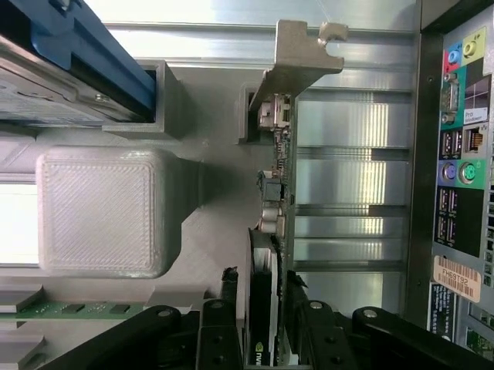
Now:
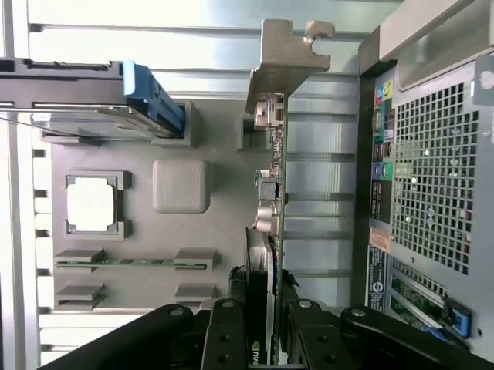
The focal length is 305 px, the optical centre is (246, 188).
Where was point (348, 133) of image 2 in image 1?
[399, 119]
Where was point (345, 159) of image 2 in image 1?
[394, 156]
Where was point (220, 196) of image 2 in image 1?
[213, 210]
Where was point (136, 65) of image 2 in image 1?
out of view
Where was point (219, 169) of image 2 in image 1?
[212, 170]
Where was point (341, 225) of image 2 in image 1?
[387, 251]
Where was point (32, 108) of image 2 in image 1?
out of view
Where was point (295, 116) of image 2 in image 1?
[319, 94]
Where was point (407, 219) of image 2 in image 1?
out of view
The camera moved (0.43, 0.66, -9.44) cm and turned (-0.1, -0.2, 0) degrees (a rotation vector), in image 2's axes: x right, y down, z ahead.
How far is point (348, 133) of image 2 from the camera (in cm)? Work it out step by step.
In image 1: (399, 119)
Lens distortion: small
With the camera's turn undone = (399, 119) rotated by (0.1, 0.2, 0) degrees = (400, 118)
Parallax in x = 400 - 348 = 52 px
Pixels from centre = 400 - 246 = 154 px
Depth = (focal length × move right - pixels from centre × move ahead) / parallax = (305 × 0.43 - 154 × (-9.44)) / 52 = (131.15 - (-1453.76)) / 52 = 1584.91 / 52 = 30.5 cm
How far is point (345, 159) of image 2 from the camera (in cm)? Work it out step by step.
In image 1: (394, 156)
Lens distortion: small
With the camera's turn undone = (394, 156) rotated by (0.1, 0.2, 0) degrees = (395, 155)
Parallax in x = 395 - 345 = 50 px
Pixels from centre = 395 - 246 = 149 px
Depth = (focal length × move right - pixels from centre × move ahead) / parallax = (305 × 0.43 - 149 × (-9.44)) / 50 = (131.15 - (-1406.56)) / 50 = 1537.71 / 50 = 30.8 cm
